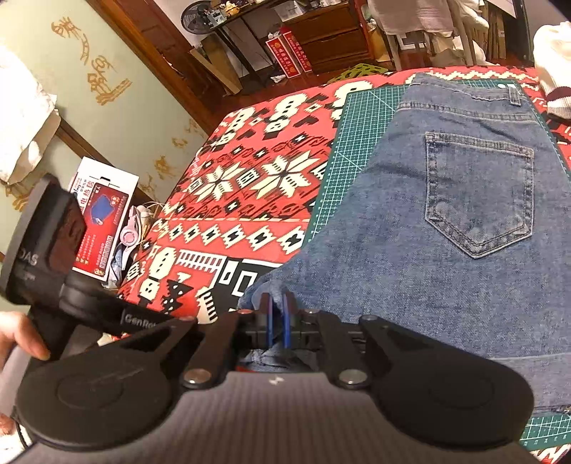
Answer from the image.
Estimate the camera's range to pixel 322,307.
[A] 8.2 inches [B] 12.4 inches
A
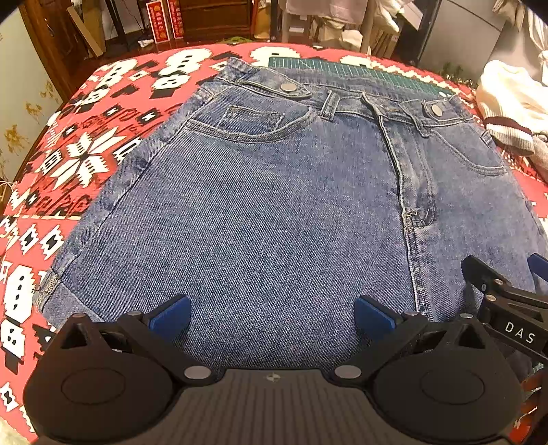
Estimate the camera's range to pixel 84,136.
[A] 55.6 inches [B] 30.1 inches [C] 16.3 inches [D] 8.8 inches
D
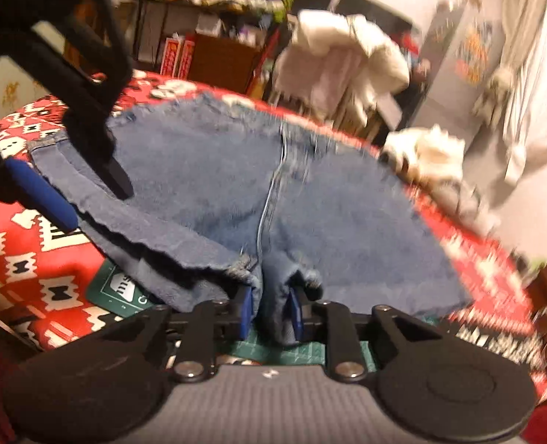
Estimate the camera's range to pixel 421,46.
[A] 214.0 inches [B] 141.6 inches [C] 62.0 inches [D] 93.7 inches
C
